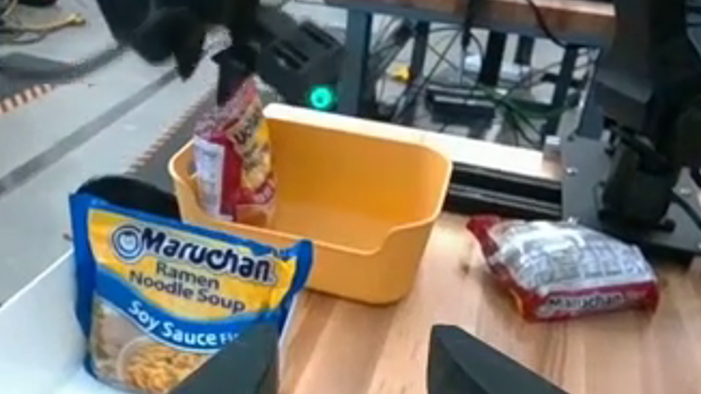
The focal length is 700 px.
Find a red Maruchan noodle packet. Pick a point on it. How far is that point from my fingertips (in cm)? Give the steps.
Where the fingertips would meet: at (363, 358), depth ~ 11.0 cm
Red Maruchan noodle packet: at (568, 272), depth ~ 51.9 cm
Forward = object depth - fingertip depth = 51.9 - 11.0 = 40.9 cm
Right of the fingertips ~ 19.1 cm
Down from the fingertips ~ 0.8 cm
Distance = sqrt(forward**2 + right**2 + down**2) = sqrt(40.9**2 + 19.1**2 + 0.8**2) = 45.1 cm
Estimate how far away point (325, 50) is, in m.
0.433
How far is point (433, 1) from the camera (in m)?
1.528
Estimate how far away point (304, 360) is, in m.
0.466
